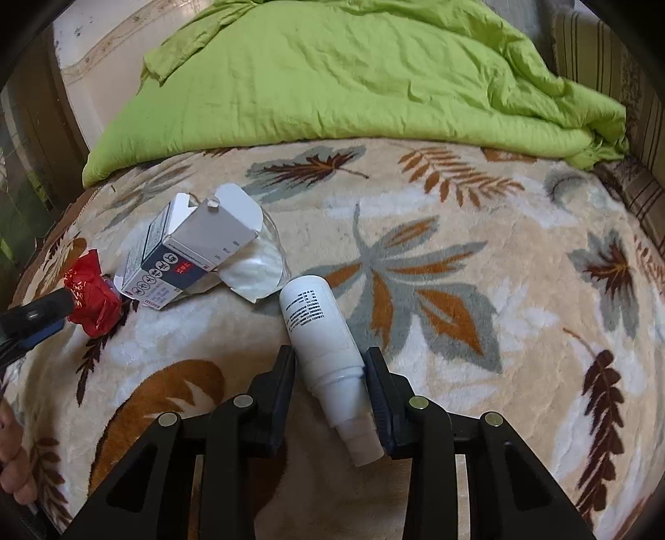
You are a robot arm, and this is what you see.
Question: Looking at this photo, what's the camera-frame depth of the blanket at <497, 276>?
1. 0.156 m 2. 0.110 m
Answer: 1

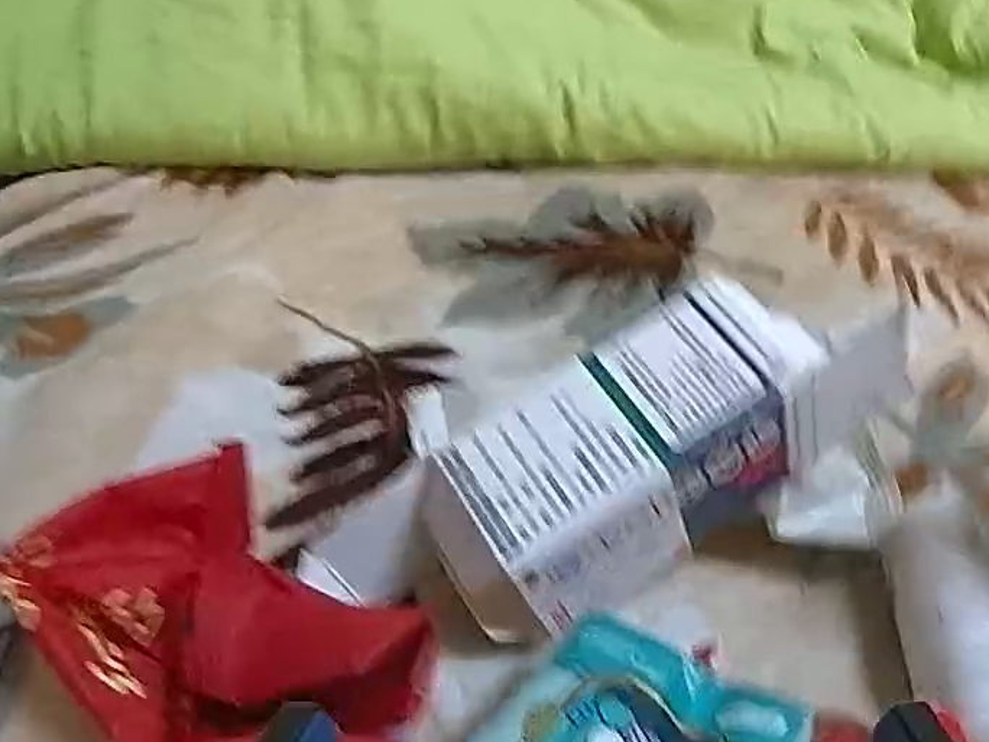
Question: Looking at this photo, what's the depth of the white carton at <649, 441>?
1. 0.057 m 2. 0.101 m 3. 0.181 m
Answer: 3

